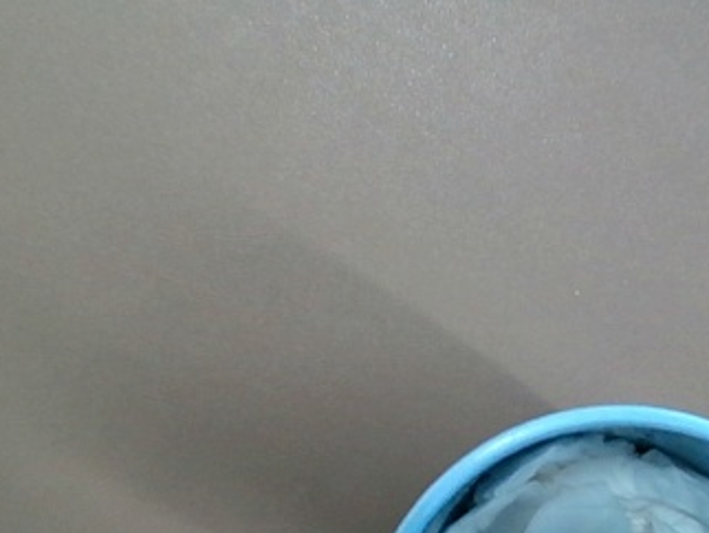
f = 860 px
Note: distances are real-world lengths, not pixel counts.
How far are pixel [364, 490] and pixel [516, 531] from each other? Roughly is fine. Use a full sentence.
Measured in 3D, the distance from pixel [364, 490] to pixel [516, 531] is 7 cm.
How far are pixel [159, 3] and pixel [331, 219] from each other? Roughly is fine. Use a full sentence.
Measured in 3D, the distance from pixel [159, 3] to pixel [331, 219] is 7 cm.
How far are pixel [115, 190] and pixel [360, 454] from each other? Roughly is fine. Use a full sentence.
Measured in 3D, the distance from pixel [115, 190] to pixel [360, 454] is 9 cm.
